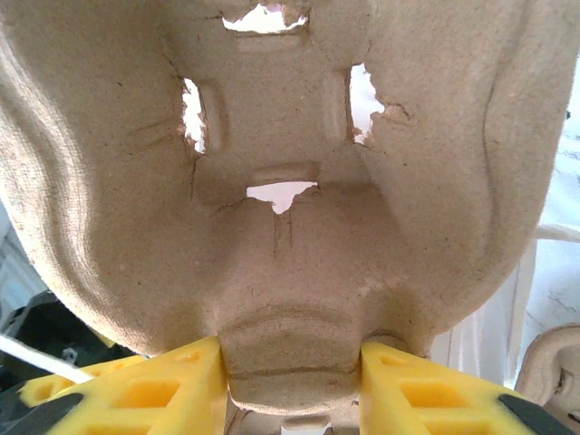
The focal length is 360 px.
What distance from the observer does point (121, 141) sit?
7.7 centimetres

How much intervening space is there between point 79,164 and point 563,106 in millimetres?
90

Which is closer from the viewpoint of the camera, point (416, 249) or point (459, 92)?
point (459, 92)

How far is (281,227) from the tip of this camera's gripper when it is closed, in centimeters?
3.4

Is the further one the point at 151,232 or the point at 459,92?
the point at 151,232

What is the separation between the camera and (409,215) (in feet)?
0.287

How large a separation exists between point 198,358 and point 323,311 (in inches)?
1.17

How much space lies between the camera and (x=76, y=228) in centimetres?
7.2

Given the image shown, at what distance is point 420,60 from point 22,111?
0.249 ft

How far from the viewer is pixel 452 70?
0.219 ft

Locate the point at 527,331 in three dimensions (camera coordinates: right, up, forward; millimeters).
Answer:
(212, -99, 315)

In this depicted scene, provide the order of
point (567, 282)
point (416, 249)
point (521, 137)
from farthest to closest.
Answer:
point (567, 282) > point (416, 249) > point (521, 137)

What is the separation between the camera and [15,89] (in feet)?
0.200

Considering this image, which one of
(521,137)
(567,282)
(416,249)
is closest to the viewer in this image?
(521,137)

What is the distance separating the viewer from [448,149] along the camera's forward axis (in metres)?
0.071

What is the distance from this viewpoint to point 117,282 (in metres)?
0.080

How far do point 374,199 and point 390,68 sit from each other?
0.034 meters

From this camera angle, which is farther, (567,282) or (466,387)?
(567,282)

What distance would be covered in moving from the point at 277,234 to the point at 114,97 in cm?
4.9

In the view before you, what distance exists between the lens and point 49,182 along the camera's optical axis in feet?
0.223

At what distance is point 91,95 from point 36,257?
0.035 metres

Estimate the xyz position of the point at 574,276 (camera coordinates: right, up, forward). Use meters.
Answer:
(0.245, -0.048, 0.304)

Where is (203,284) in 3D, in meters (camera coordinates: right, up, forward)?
(-0.021, -0.016, 0.087)

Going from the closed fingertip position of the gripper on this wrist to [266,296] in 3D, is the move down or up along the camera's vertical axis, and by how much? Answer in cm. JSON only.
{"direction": "up", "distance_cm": 1.9}

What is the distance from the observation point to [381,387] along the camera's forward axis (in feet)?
0.223

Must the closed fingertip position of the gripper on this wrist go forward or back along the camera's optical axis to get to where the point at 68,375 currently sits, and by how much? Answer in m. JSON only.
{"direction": "forward", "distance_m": 0.113}

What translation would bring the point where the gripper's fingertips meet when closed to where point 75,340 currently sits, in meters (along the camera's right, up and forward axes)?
(-0.166, -0.057, 0.181)
